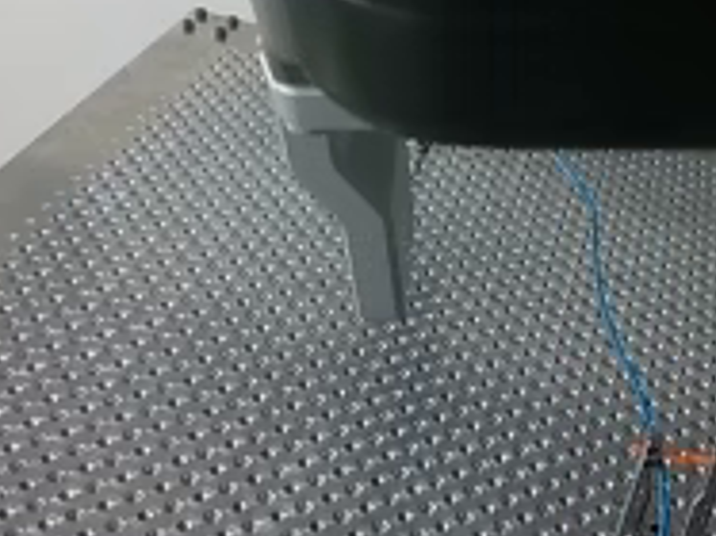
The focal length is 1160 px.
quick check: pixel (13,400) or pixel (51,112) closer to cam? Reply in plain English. Pixel (13,400) is closer.
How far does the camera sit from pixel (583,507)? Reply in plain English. Somewhere near 61.7 centimetres.
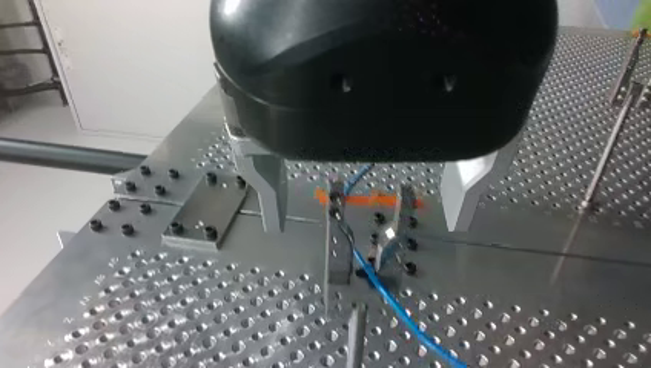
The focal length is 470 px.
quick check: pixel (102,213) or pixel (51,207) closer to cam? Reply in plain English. Pixel (102,213) is closer.
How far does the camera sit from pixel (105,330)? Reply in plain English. Somewhere near 32.3 centimetres.
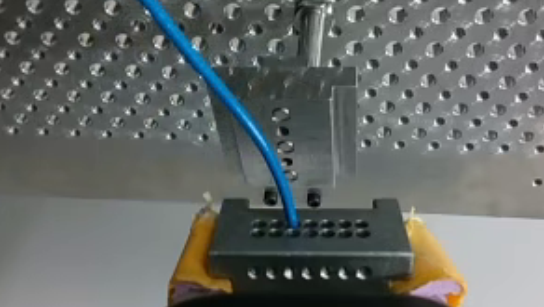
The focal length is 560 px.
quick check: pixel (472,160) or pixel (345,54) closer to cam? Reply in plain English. Pixel (345,54) is closer.
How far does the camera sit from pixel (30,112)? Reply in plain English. Somewhere near 34.9 centimetres.
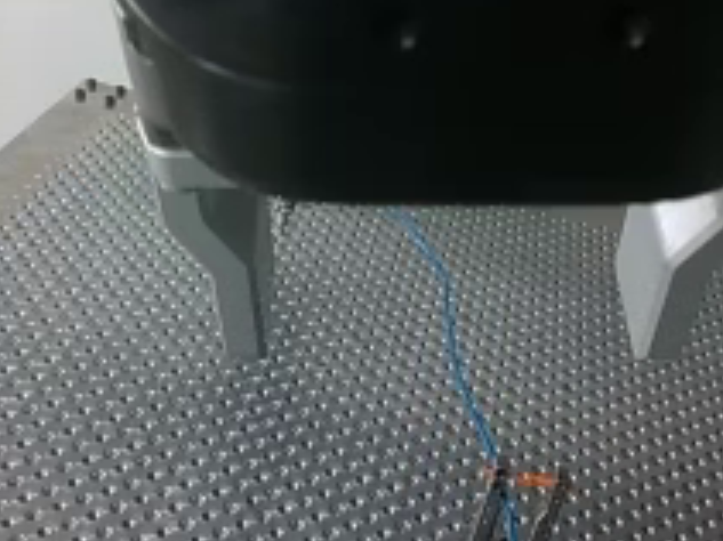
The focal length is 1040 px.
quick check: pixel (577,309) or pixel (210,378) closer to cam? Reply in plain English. Pixel (210,378) is closer.
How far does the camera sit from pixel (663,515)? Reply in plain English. Somewhere near 65.9 centimetres.
